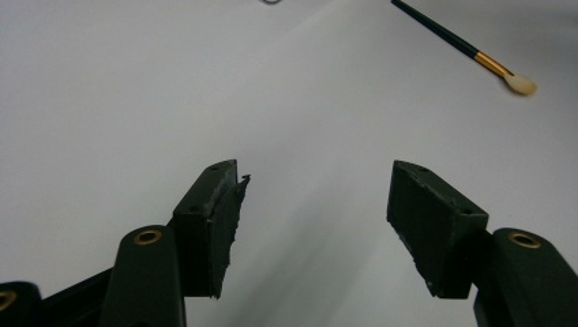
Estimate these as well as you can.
the spot at pixel column 52, row 255 distance from viewpoint = 160mm
the spot at pixel column 488, row 160 → the spot at pixel column 293, row 181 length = 142mm
the spot at pixel column 488, row 160 or the spot at pixel column 149, row 49 nearer camera = the spot at pixel column 488, row 160
